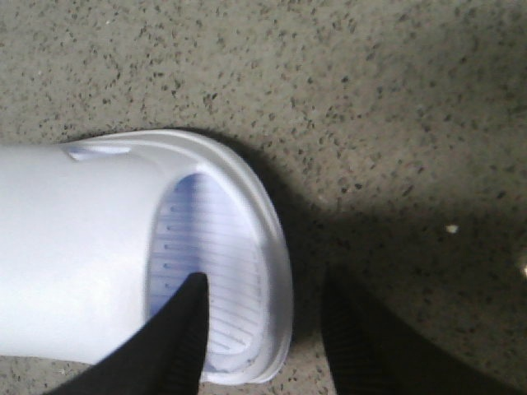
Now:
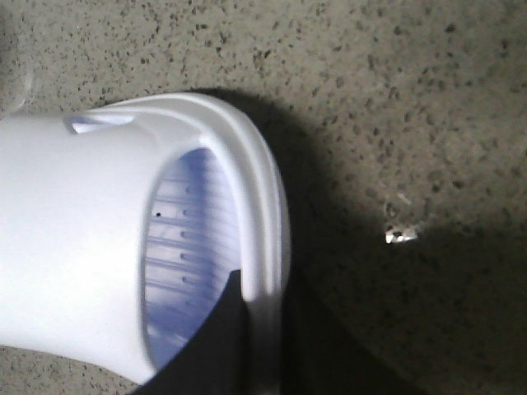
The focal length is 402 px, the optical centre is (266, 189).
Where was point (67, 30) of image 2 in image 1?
[28, 75]
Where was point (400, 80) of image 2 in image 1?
[314, 115]
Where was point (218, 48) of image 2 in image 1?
[173, 91]
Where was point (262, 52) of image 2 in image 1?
[210, 94]
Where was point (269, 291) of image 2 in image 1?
moved
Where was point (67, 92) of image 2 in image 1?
[27, 129]
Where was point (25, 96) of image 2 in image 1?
out of view
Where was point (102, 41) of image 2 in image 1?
[64, 85]
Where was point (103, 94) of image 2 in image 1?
[65, 129]
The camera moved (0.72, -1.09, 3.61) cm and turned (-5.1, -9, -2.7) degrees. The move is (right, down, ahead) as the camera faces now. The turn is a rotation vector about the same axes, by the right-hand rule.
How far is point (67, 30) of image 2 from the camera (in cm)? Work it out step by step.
In image 1: (28, 75)
Lens distortion: small
With the camera's turn undone = (28, 75) rotated by (5.1, 9, 2.7) degrees = (107, 36)
Parallax in x = 107 - 67 = 40 px
Pixels from centre = 107 - 266 = -159 px
Depth = (focal length * move right - pixels from centre * move ahead) / parallax = (402 * 0.72 - (-159) * 3.61) / 40 = (289.44 - (-573.99)) / 40 = 863.43 / 40 = 21.6 cm
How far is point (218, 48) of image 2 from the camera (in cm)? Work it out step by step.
In image 1: (173, 91)
Lens distortion: small
With the camera's turn undone = (173, 91) rotated by (5.1, 9, 2.7) degrees = (242, 52)
Parallax in x = 242 - 218 = 24 px
Pixels from centre = 242 - 266 = -24 px
Depth = (focal length * move right - pixels from centre * move ahead) / parallax = (402 * 0.72 - (-24) * 3.61) / 24 = (289.44 - (-86.64)) / 24 = 376.08 / 24 = 15.7 cm
